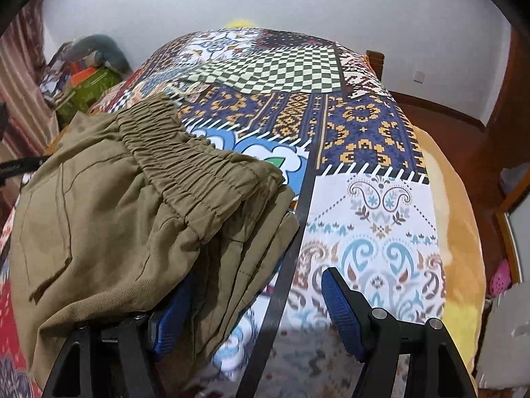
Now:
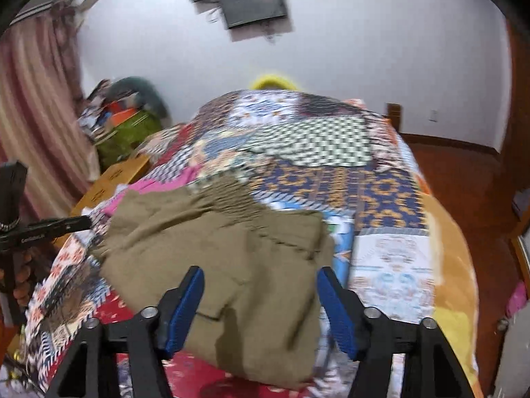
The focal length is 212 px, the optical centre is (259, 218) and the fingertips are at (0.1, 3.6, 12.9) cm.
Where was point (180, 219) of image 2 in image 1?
[74, 150]
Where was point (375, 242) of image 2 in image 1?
[346, 185]
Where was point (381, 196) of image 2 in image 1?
[354, 124]
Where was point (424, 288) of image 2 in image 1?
[426, 269]
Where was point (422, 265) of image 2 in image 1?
[421, 231]
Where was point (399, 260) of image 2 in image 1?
[384, 218]
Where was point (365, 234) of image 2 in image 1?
[328, 173]
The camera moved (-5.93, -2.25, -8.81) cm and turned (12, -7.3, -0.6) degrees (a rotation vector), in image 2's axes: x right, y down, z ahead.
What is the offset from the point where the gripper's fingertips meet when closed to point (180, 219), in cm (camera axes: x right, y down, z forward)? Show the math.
Match in image 1: (74, 150)
Lens distortion: too large to triangulate
Depth by eye ≈ 25.3 cm
Right of the camera ≈ -10.0 cm
Down from the camera ≈ 0.2 cm
From the fingertips = (right, down, depth) - fingertips = (-10.0, 0.2, 25.3) - (0.1, 3.6, 12.9) = (-10.1, -3.4, 12.4) cm
Would closing now pinch that exact spot? no
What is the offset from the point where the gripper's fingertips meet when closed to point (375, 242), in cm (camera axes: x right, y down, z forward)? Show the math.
Match in image 1: (346, 185)
Lens distortion: too large to triangulate
Depth by eye ≈ 23.0 cm
Right of the camera ≈ 14.3 cm
Down from the camera ≈ 2.9 cm
From the fingertips = (right, down, depth) - fingertips = (14.3, 2.9, 23.0) - (0.1, 3.6, 12.9) = (14.2, -0.7, 10.1) cm
Would closing now pinch that exact spot? no
